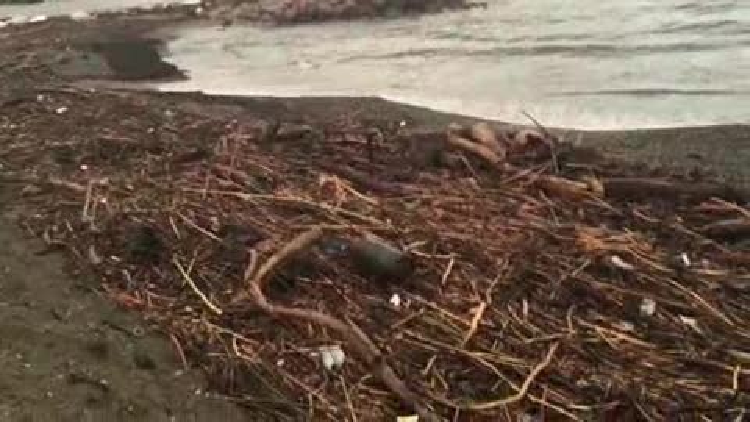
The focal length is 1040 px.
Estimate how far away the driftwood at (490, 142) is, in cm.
740.6
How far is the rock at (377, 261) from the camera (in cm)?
544.5
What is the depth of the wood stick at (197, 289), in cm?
546.1
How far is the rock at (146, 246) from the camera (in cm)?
591.0
